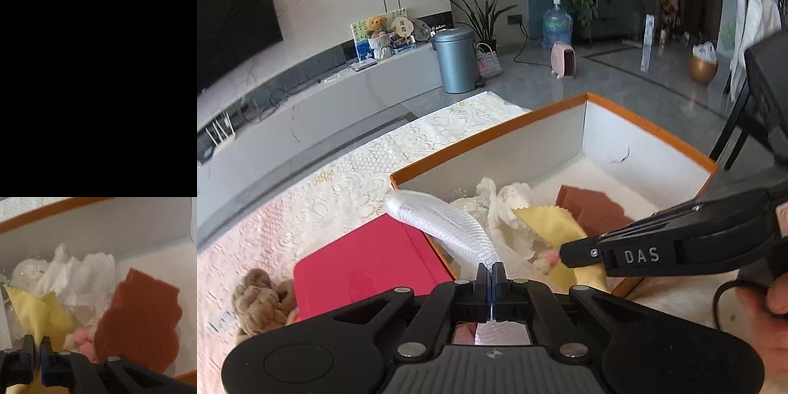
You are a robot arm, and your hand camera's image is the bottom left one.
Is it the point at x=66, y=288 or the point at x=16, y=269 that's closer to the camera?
point at x=66, y=288
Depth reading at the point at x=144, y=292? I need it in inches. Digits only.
9.0
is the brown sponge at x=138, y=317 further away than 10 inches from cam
No
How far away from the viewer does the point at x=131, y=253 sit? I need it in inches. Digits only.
12.3
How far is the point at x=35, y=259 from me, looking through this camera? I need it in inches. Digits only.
10.8
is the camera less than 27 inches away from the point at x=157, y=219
Yes
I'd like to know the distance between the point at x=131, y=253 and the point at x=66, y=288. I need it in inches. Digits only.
5.2
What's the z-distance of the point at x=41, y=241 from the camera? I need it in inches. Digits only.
10.4
